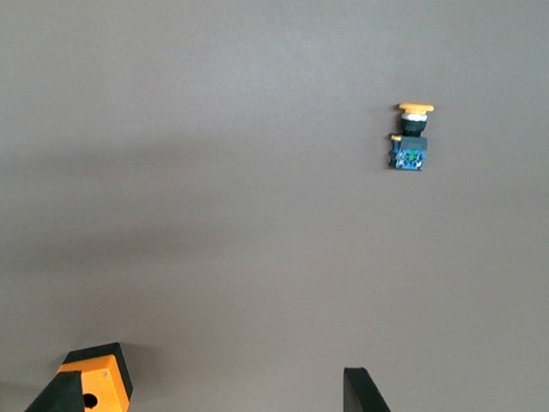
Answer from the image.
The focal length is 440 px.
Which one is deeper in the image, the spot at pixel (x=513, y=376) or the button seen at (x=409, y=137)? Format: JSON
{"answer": "spot at pixel (x=513, y=376)"}

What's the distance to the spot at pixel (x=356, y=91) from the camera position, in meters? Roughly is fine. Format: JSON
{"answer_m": 0.54}

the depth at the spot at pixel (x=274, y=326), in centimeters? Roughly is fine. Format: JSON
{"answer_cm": 59}

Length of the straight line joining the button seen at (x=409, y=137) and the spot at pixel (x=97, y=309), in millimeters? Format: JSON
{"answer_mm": 446}

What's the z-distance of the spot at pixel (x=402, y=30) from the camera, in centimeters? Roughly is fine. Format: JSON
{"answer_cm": 53}

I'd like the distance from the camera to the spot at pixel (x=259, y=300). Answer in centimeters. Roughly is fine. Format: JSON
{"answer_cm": 58}

